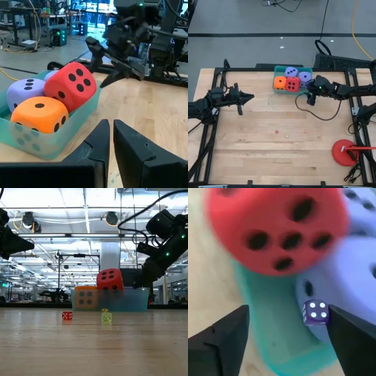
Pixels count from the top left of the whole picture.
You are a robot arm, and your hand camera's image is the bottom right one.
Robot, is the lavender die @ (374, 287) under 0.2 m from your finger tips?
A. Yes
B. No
A
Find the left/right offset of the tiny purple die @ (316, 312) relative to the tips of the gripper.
right by 0.017 m
